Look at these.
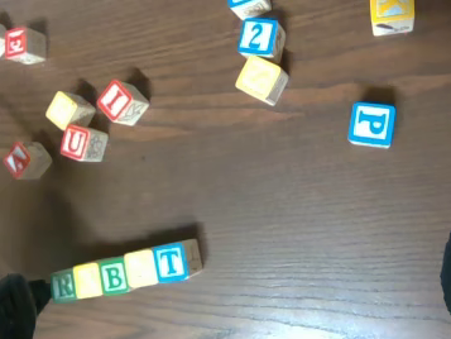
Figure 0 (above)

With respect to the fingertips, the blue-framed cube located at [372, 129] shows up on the right side of the frame.
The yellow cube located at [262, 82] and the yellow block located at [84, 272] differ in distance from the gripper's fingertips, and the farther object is the yellow block.
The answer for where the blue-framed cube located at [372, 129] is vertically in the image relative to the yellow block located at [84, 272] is up.
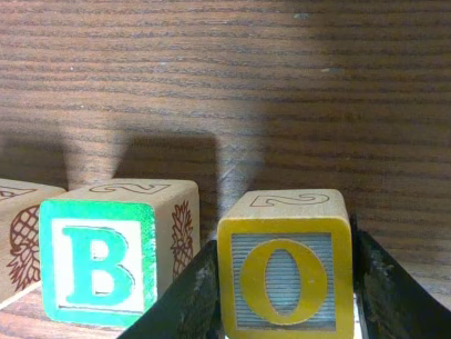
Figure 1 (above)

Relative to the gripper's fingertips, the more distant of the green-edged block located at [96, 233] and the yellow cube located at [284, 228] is the green-edged block.
